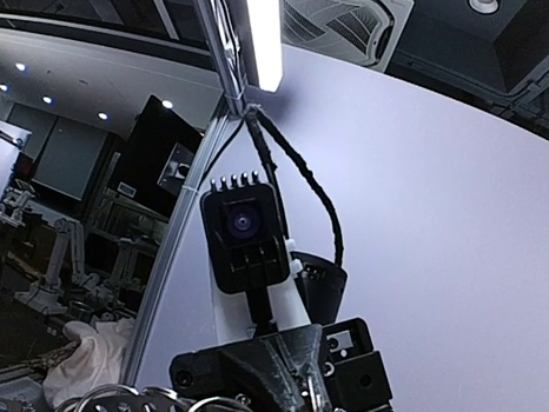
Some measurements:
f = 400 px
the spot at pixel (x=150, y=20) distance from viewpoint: 362cm
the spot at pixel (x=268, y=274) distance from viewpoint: 18cm
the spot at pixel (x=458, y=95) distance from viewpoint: 303cm
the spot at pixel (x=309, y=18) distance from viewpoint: 232cm
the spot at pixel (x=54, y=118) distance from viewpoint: 529cm
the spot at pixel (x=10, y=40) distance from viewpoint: 396cm
